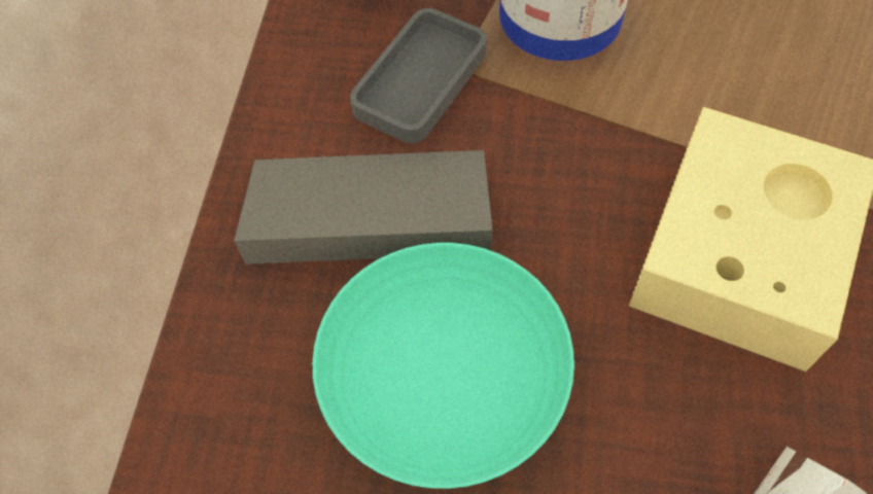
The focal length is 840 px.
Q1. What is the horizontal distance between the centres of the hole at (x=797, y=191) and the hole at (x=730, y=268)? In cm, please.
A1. About 4.9 cm

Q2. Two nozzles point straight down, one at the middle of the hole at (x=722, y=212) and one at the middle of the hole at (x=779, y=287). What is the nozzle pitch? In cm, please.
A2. About 3.8 cm

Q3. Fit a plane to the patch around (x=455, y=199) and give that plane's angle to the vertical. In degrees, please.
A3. About 70 degrees

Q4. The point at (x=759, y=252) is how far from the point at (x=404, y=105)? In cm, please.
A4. About 18.0 cm

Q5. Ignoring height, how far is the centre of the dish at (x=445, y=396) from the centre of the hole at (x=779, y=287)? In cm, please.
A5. About 13.3 cm

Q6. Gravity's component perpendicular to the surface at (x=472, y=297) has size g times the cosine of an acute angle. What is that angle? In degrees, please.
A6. About 1 degree

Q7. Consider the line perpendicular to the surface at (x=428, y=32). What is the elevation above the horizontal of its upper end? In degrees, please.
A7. About 90 degrees

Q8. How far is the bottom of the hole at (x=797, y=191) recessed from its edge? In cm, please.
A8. About 0.7 cm

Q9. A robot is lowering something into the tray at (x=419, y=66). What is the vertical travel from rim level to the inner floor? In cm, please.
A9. About 0.8 cm

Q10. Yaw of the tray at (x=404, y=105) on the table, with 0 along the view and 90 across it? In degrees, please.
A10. About 34 degrees

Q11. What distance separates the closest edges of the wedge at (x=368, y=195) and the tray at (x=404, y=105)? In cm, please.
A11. About 0.5 cm

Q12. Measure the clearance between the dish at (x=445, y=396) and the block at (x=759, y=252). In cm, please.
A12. About 3.4 cm

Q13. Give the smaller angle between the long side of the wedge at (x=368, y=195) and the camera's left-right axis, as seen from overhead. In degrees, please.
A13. About 2 degrees

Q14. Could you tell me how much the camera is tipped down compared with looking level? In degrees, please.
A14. About 61 degrees

